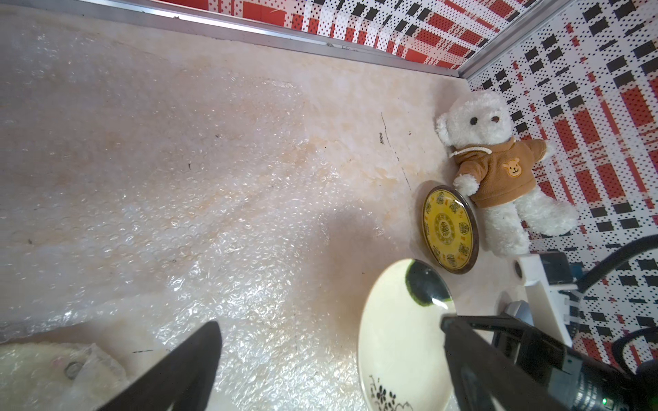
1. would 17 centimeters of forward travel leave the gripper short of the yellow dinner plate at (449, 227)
Yes
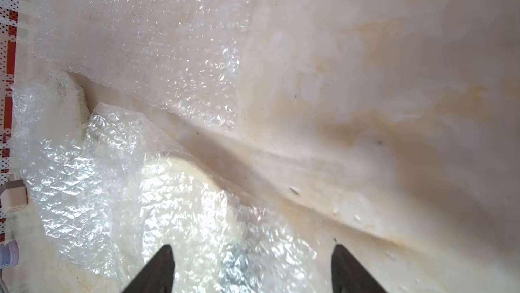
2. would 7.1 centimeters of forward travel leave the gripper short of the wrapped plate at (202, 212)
No
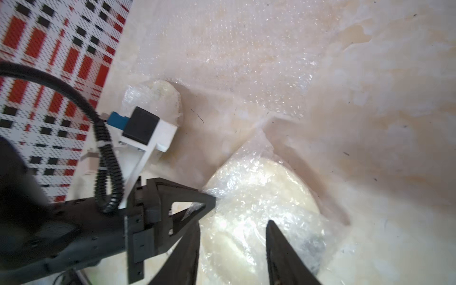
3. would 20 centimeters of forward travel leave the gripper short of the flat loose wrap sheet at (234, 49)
Yes
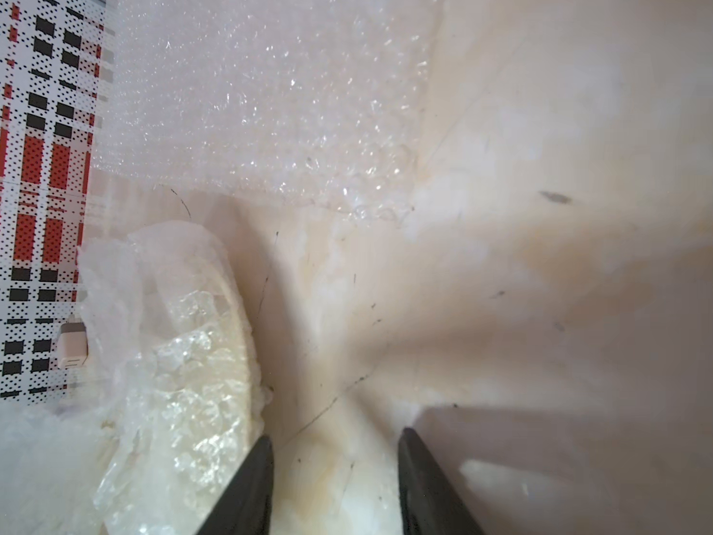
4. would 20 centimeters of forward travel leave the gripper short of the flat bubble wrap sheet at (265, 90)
No
